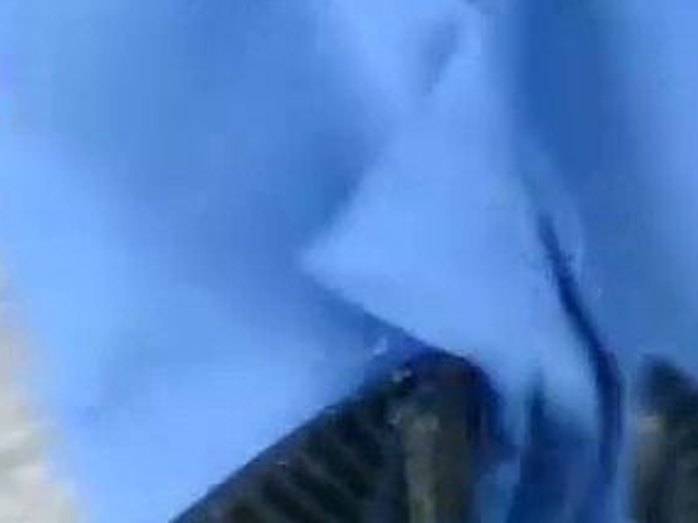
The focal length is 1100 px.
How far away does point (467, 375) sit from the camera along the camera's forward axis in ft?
0.42

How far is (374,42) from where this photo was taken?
125mm

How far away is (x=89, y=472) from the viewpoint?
142 millimetres

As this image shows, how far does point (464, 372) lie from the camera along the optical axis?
0.13m

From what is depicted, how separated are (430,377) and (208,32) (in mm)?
46

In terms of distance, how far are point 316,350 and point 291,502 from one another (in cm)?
3.1

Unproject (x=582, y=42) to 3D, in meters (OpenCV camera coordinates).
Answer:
(0.027, -0.026, 0.127)

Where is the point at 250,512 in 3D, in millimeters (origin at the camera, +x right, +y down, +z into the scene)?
(-9, 22, 103)

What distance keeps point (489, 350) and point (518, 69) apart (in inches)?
1.29

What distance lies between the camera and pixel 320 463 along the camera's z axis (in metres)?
0.11

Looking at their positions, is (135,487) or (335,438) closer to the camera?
(335,438)

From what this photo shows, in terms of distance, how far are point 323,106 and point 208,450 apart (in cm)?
4.4

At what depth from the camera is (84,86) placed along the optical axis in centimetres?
12.9

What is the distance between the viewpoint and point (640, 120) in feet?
0.42

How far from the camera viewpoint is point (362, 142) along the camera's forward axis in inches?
5.09

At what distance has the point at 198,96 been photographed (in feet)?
0.42

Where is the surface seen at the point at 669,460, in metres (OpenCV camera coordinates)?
(0.033, 0.021, 0.111)

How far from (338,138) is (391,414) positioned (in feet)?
0.11

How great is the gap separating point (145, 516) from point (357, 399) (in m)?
0.04
